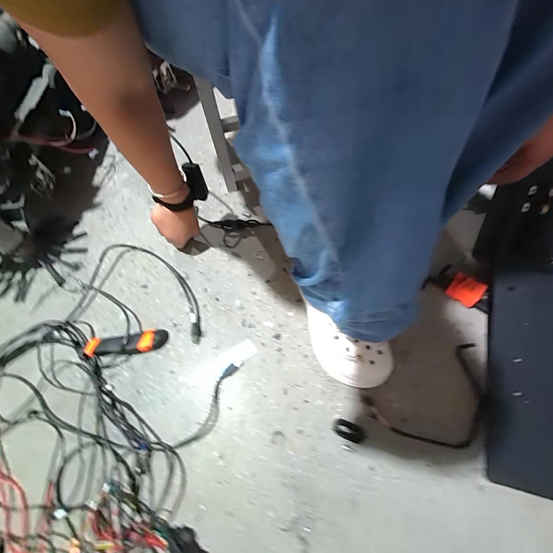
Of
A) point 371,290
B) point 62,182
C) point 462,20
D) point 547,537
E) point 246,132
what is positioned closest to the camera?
point 462,20

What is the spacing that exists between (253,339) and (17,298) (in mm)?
511

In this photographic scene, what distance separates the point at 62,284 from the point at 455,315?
800mm

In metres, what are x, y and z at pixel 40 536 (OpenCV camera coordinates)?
(-0.343, 0.379, 0.355)

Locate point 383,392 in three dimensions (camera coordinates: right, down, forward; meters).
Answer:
(0.179, 0.195, 0.434)

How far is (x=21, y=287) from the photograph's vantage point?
0.552 m

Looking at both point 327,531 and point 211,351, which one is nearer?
point 327,531

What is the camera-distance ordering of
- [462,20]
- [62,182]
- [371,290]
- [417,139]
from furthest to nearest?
[62,182], [371,290], [417,139], [462,20]

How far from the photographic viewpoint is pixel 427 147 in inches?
6.92

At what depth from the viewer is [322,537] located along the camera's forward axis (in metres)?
0.355

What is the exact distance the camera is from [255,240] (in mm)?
593

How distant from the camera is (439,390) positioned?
431 millimetres

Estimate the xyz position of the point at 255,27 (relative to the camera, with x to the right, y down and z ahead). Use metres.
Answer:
(-0.011, -0.128, 0.141)

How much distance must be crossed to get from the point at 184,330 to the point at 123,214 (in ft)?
1.159

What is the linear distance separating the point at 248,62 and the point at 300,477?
0.494 meters

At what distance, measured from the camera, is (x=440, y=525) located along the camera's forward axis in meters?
0.362

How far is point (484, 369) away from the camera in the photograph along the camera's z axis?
44.1 centimetres

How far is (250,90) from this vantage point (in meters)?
0.174

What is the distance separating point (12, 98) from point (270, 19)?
2.413 ft

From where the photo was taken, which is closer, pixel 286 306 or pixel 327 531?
pixel 327 531

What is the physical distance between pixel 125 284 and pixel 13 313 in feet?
0.737

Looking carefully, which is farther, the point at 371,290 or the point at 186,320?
the point at 186,320

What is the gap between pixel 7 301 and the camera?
54.3 cm
